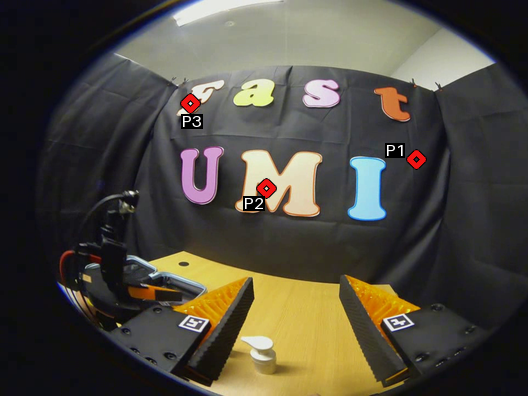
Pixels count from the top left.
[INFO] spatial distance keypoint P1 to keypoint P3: 1.391m
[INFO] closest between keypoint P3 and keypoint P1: keypoint P1
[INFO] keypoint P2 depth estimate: 0.758m
